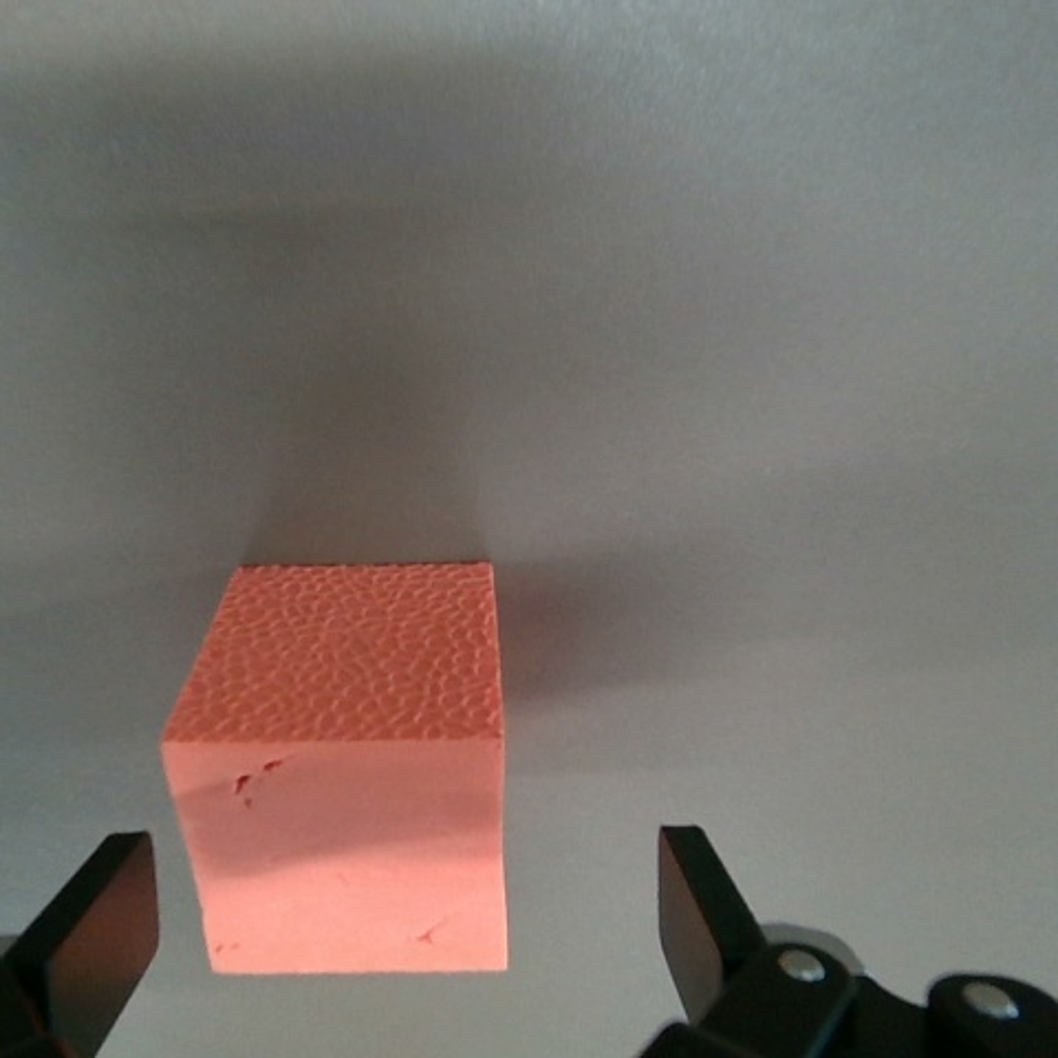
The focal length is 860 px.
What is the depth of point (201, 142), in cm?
15.7
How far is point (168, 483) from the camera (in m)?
0.19
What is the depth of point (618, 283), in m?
0.17
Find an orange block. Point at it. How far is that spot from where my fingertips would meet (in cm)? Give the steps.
Where the fingertips would meet: pixel (407, 843), depth ≈ 16.4 cm
Orange block: pixel (333, 737), depth ≈ 15.3 cm
Ahead = object depth - fingertip depth = 15.3 - 16.4 = -1.1 cm
Right of the fingertips ≈ -1.3 cm
Down from the fingertips ≈ -2.3 cm
Straight-line distance = √(ahead² + right² + down²) = √((-1.1)² + (-1.3)² + (-2.3)²) = 2.9 cm
